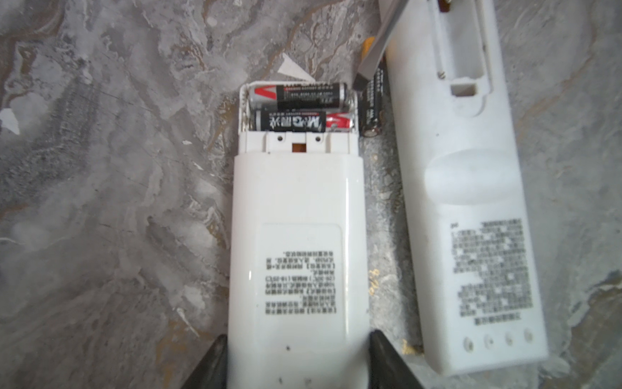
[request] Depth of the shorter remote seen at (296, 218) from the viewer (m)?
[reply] about 0.090 metres
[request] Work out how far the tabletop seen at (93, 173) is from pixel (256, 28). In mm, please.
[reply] about 101 millimetres
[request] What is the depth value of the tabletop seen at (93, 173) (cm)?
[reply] about 10.4 centimetres
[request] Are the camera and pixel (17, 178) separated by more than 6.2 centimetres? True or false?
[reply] true
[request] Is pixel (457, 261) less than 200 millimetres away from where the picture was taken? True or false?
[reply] true
